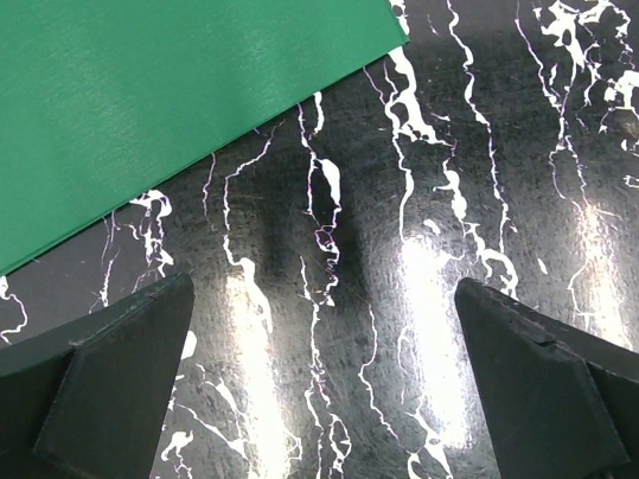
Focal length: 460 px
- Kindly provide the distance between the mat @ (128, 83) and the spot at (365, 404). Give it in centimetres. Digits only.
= 22.8
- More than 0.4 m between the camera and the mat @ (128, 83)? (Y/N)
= N
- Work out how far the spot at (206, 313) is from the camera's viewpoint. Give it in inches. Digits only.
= 10.6
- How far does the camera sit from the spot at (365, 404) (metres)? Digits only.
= 0.273
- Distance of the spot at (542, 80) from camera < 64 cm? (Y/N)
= Y
